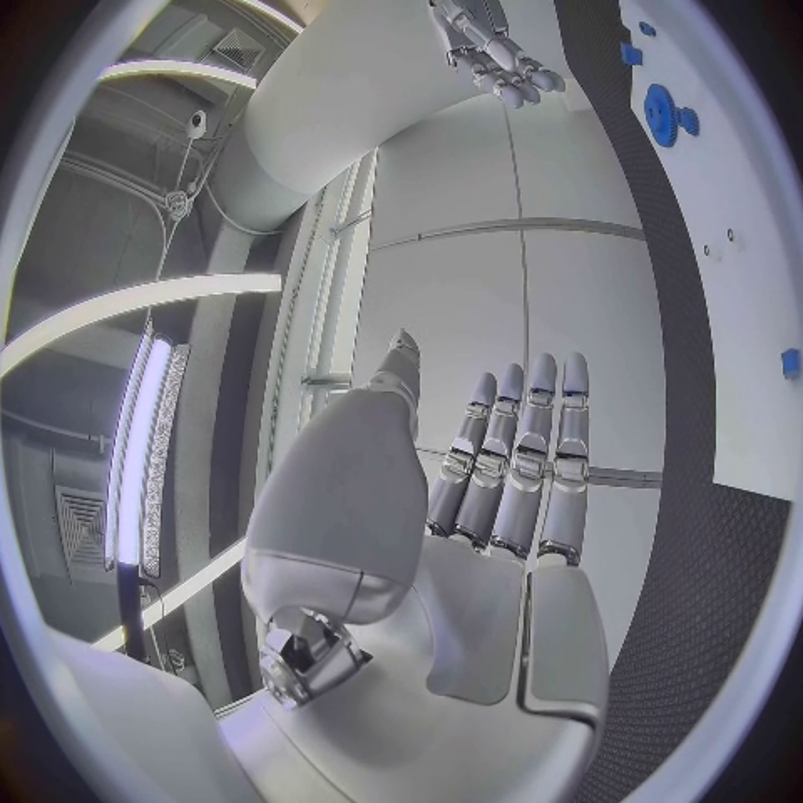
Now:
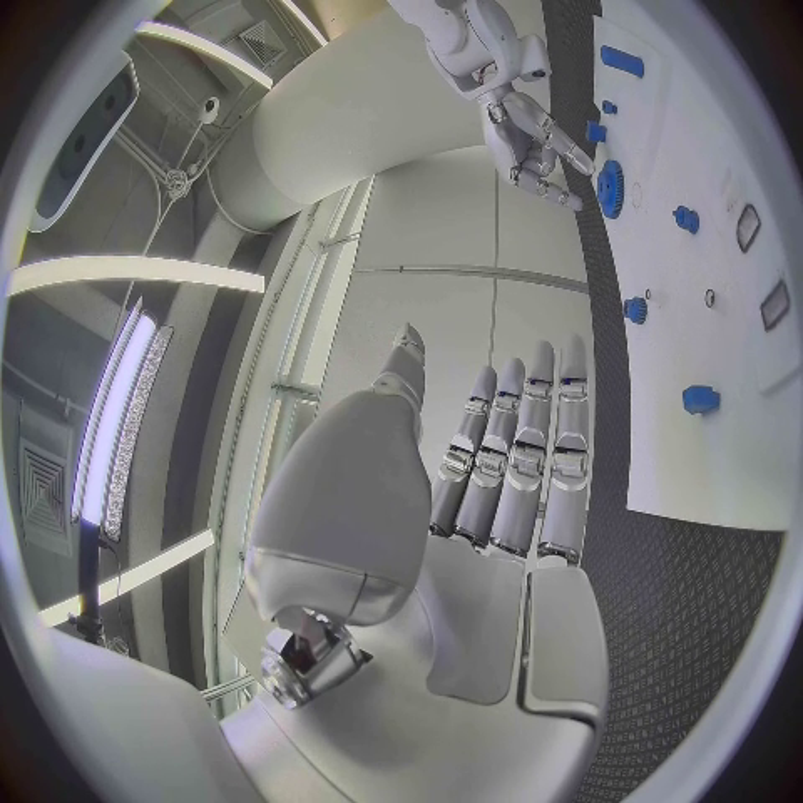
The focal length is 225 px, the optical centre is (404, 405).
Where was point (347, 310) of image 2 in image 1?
[368, 291]
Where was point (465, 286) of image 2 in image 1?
[491, 245]
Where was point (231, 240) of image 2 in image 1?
[242, 245]
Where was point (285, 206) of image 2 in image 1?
[290, 200]
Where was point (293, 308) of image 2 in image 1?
[314, 300]
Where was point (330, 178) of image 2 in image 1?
[332, 161]
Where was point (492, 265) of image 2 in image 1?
[517, 217]
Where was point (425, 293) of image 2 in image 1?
[449, 259]
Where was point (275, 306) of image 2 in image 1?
[295, 302]
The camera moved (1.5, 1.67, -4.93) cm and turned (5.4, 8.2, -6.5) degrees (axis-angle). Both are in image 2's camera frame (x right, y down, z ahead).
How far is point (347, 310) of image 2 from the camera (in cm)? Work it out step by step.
In image 1: (368, 291)
Lens distortion: too large to triangulate
Depth by eye ~ 126.5 cm
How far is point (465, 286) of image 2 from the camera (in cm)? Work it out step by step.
In image 1: (491, 245)
Lens distortion: too large to triangulate
Depth by eye ~ 102.6 cm
